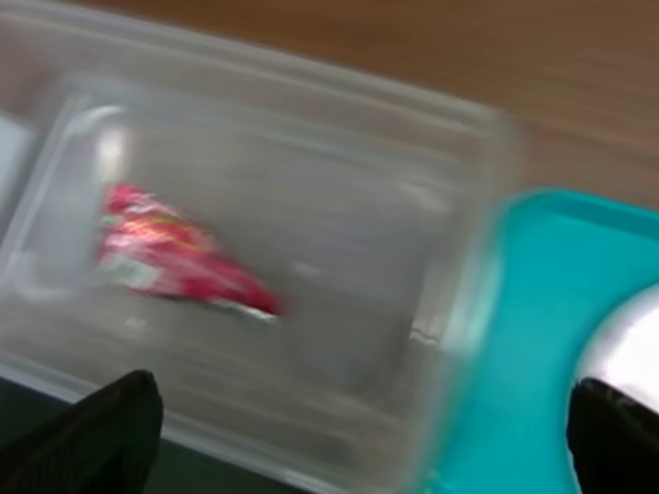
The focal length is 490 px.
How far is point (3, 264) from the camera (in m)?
0.338
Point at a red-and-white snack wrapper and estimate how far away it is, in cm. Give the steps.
Location: (172, 247)
Edges: (167, 295), (206, 234)
Apparent size = √((206 - 167)² + (295 - 234)²) = 72 px
Real size ≈ 4.7 cm
Distance from the camera = focal length × real size / apparent size = 490 × 4.7 / 72 = 32.0 cm
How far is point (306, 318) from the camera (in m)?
0.315
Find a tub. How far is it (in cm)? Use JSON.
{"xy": [337, 98], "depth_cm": 25.2}
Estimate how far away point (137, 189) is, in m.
0.343
